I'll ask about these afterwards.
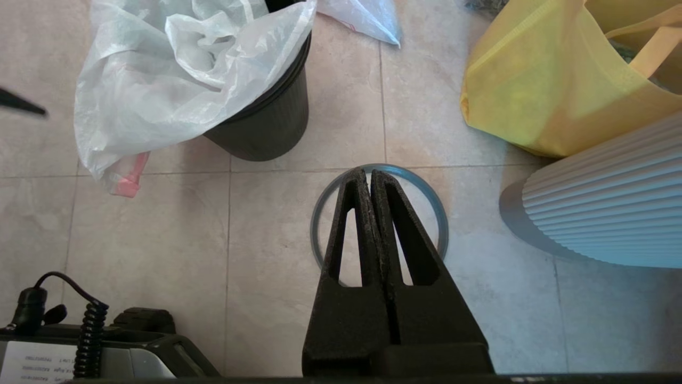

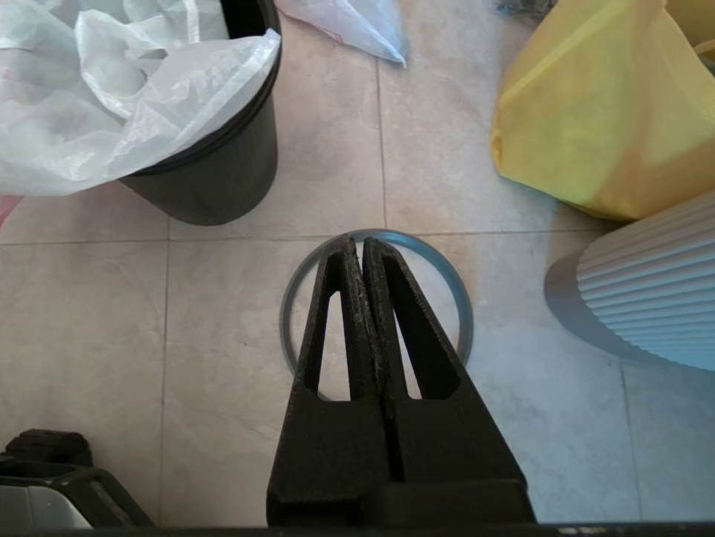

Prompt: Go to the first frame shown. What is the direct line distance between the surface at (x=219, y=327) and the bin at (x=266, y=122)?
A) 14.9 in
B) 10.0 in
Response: A

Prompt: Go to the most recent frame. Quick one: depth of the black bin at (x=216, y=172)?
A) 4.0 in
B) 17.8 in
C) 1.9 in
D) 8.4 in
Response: B

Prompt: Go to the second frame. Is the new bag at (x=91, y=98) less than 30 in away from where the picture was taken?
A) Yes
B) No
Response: A

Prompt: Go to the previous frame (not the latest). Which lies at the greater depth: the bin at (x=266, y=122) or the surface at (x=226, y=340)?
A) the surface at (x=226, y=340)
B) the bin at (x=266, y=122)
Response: A

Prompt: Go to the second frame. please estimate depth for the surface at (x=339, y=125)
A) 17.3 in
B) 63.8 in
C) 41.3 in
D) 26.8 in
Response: D

